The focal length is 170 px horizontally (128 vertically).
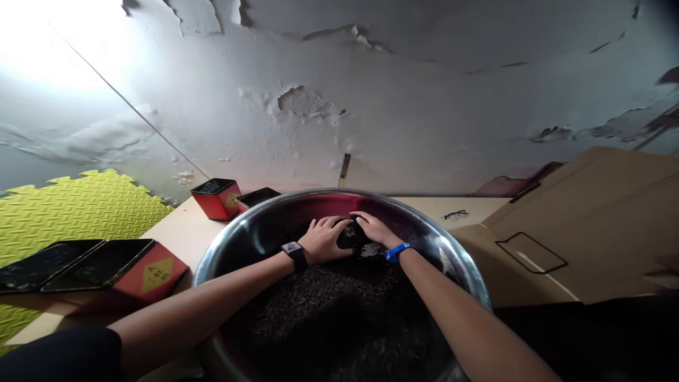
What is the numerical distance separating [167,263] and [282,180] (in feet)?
1.830

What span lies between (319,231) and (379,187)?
2.104ft

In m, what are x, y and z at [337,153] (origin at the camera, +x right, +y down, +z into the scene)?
(0.025, -0.219, 0.747)

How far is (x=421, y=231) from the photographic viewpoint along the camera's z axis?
1.608ft

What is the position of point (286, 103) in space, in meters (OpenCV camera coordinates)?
(-0.162, -0.414, 0.594)

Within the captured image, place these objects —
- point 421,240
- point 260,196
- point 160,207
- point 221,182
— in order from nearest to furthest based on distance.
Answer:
point 421,240 → point 260,196 → point 221,182 → point 160,207

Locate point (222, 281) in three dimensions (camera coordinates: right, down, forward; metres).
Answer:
(-0.160, 0.177, 0.244)

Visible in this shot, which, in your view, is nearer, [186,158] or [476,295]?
[476,295]

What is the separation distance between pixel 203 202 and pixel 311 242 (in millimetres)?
510

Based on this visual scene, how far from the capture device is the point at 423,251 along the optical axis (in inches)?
18.84

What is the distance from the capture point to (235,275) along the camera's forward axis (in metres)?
0.257

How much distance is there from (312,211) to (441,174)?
0.804m

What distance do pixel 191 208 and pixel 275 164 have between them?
1.464ft

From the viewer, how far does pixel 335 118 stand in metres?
0.643

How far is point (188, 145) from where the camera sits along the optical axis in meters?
0.676

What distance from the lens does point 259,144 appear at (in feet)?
2.282

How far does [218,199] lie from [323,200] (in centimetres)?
38.1

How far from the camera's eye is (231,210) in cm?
66.8

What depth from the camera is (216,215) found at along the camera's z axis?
647 mm

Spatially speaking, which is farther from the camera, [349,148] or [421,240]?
[349,148]

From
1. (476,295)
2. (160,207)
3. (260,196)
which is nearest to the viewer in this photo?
(476,295)

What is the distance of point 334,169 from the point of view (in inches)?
31.81
